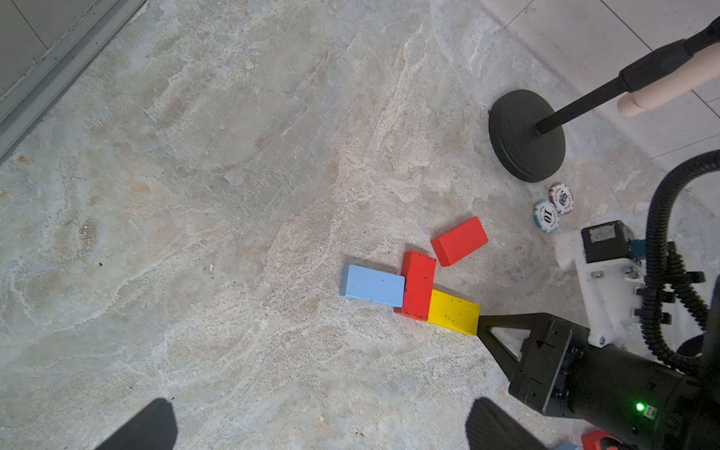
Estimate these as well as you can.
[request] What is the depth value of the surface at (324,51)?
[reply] 12.9 inches, roughly.
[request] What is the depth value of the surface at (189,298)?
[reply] 9.1 inches, roughly.
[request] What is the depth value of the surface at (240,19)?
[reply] 11.6 inches, roughly.
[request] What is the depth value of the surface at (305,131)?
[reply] 11.8 inches, roughly.
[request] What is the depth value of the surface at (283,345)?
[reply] 10.0 inches, roughly.
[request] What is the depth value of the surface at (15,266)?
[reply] 7.4 inches, roughly.
